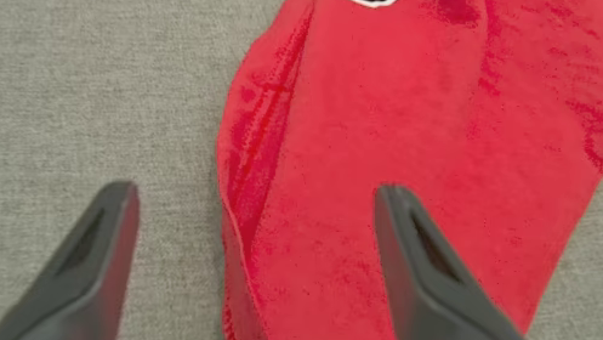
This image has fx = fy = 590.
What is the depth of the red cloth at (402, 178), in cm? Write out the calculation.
Real size ≈ 12.2 cm
Opposite edges: (229, 91), (557, 256)
Apparent size = √((557 − 229)² + (256 − 91)²) = 367 px
Depth = focal length × real size / apparent size = 590 × 12.2 / 367 = 19.6 cm
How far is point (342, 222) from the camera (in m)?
0.180
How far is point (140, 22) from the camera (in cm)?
23.5
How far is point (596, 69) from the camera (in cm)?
22.8
